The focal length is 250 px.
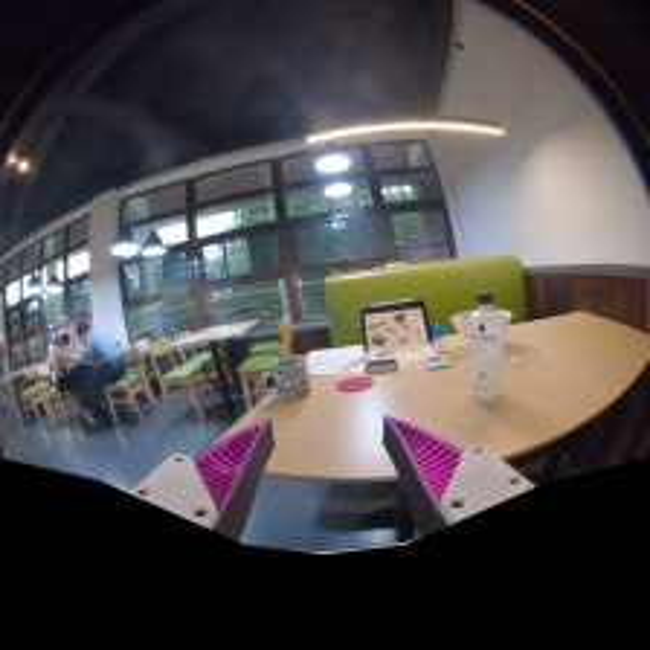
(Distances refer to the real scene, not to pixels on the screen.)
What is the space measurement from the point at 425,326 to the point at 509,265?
3.004ft

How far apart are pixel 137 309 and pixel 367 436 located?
3.902 metres

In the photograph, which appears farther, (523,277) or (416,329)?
(523,277)

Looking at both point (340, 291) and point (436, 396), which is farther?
point (340, 291)

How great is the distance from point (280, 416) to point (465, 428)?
0.367 meters

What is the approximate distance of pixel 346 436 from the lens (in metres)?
0.402

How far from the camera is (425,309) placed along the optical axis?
2.938ft

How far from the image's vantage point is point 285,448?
1.278 feet

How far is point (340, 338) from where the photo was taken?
5.008 feet

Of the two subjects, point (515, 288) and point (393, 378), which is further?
point (515, 288)

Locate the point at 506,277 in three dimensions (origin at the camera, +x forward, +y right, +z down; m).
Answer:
(1.236, 1.094, -0.283)

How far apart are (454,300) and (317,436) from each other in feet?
4.030

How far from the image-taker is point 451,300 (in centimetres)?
133.2

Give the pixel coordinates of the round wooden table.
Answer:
[567, 372]

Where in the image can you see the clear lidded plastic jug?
(486, 346)

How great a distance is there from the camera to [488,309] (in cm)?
38.7

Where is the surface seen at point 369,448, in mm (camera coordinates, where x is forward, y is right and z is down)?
(357, 67, 194)

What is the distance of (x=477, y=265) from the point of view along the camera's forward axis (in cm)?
127.0

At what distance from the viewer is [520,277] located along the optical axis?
3.968 feet
